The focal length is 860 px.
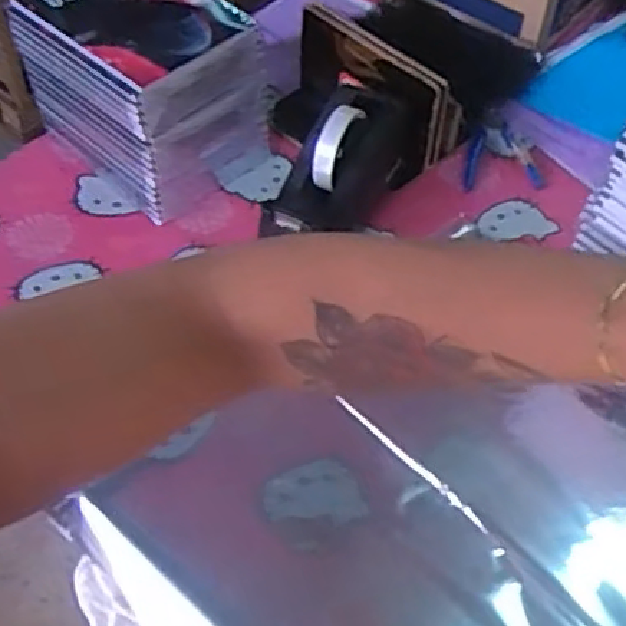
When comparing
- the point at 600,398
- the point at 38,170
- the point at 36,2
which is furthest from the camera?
the point at 38,170

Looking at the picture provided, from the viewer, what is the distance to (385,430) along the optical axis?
760mm

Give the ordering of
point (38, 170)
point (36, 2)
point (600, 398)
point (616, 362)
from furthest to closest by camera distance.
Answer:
point (38, 170), point (36, 2), point (600, 398), point (616, 362)

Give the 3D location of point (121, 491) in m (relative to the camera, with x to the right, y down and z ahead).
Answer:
(-0.150, 0.139, 0.687)

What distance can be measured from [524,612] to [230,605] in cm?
22.4

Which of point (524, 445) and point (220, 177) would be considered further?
point (220, 177)

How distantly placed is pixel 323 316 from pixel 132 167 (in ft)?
1.854

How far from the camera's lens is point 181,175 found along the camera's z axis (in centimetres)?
87.8

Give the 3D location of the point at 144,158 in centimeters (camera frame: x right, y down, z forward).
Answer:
(-16.4, -15.0, 83.1)

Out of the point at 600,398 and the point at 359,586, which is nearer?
the point at 359,586

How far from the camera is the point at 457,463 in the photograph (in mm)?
745

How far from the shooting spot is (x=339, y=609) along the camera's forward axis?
0.670 metres

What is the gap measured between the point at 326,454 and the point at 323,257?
1.292 ft

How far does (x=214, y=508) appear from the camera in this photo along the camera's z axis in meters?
0.692

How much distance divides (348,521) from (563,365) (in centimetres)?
40.0

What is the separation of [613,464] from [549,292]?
50.5 centimetres

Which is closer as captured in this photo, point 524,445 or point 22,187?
point 524,445

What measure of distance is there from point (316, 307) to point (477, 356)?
68mm

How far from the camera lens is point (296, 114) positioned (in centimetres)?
106.2

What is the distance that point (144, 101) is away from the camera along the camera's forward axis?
774mm

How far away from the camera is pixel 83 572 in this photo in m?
1.205

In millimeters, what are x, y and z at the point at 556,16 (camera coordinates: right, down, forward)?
(316, -385, 1089)

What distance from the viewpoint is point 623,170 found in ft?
2.271
